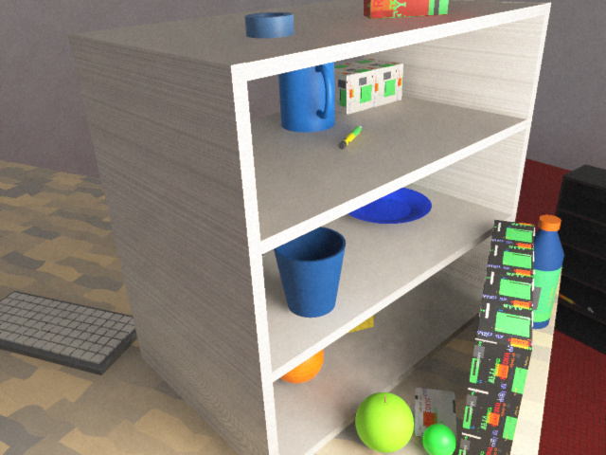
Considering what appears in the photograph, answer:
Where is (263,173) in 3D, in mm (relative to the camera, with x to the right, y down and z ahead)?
(-47, -63, 627)

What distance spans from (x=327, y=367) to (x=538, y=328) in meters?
0.359

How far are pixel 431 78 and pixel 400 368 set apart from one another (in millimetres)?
469

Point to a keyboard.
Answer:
[64, 332]

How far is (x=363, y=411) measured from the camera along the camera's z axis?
651mm

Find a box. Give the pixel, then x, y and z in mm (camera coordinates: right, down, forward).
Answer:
(501,342), at (206, 119, 548)

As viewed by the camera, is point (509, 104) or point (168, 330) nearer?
point (168, 330)

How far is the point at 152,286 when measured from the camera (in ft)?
2.260

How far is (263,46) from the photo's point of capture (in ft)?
1.560

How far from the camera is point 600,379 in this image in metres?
1.967

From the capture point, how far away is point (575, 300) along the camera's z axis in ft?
7.106

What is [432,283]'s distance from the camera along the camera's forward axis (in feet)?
3.167

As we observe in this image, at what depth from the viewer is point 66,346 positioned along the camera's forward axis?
847mm

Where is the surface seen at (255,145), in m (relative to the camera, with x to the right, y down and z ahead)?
(-0.065, -0.112, 0.721)

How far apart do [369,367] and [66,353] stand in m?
0.471

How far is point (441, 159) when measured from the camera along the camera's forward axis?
2.134 feet

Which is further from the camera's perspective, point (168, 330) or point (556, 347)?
point (556, 347)

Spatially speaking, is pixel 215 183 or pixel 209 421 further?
pixel 209 421

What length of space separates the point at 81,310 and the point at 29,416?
0.224 m
